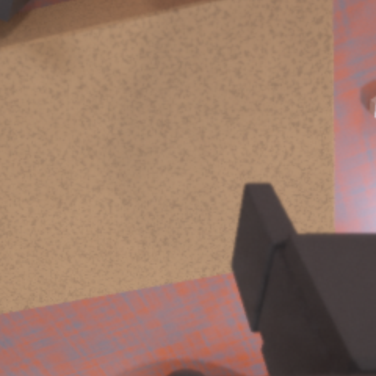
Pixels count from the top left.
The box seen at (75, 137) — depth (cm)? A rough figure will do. 12
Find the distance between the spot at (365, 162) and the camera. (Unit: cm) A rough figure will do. 21
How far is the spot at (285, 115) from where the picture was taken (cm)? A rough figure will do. 13
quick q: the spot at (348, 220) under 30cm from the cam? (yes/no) yes
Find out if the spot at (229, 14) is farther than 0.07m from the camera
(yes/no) yes
